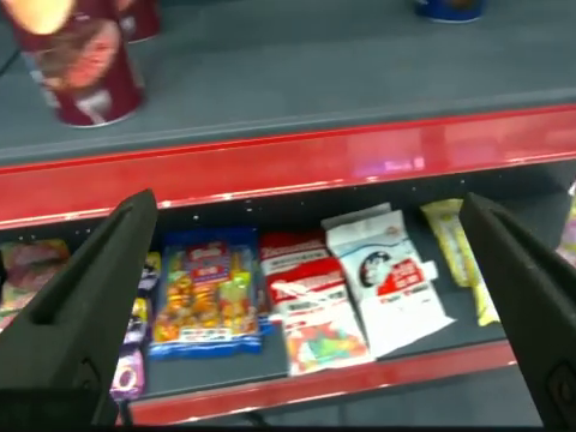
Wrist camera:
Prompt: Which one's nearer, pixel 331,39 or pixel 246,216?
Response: pixel 331,39

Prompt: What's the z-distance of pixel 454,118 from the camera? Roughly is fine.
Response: around 281 millimetres

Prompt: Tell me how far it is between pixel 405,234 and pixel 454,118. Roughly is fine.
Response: around 417 millimetres

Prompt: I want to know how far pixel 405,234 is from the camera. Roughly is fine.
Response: around 677 millimetres

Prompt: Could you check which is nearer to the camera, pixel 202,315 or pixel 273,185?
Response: pixel 273,185

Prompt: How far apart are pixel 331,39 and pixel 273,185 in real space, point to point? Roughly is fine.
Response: around 191 millimetres

